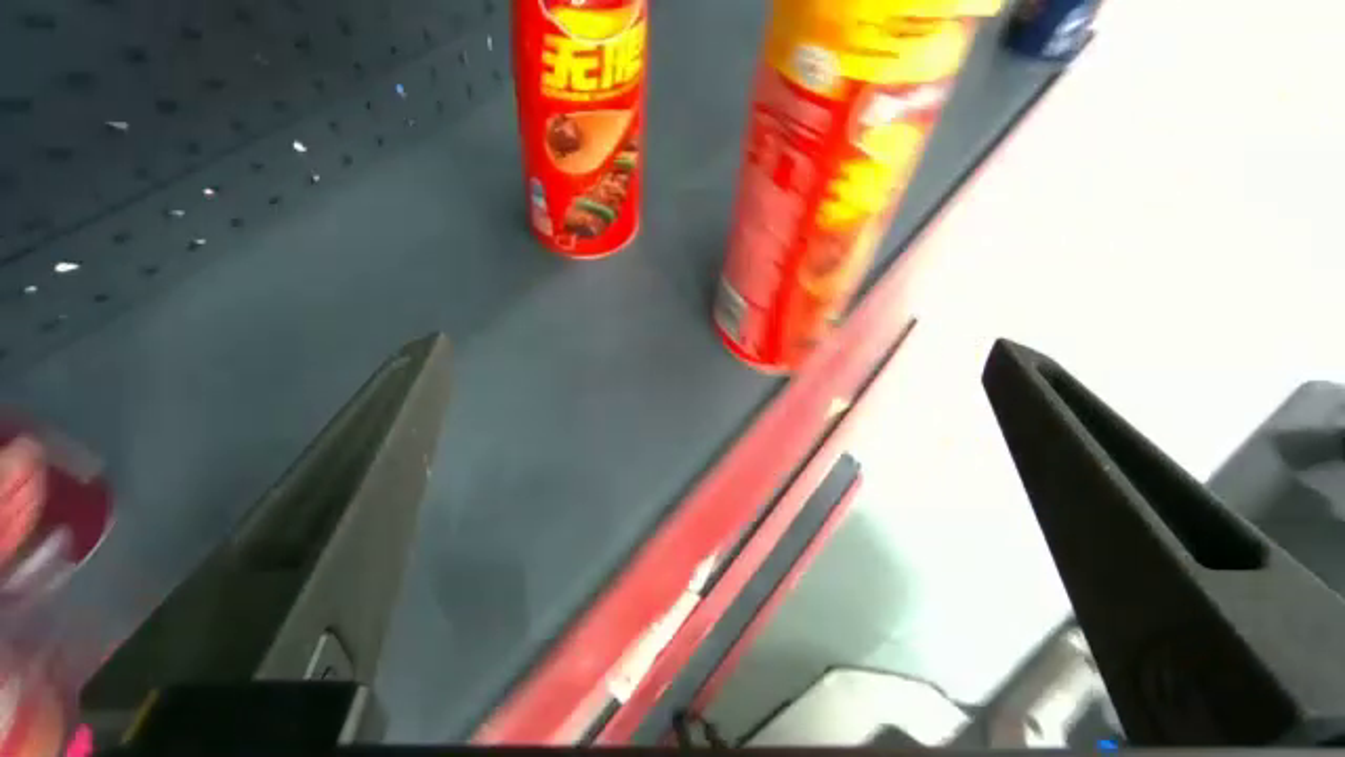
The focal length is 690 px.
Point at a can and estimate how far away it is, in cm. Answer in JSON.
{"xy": [581, 53], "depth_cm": 28.3}
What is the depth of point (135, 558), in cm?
28.9
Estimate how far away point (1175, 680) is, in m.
0.076
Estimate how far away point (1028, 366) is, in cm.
11.3
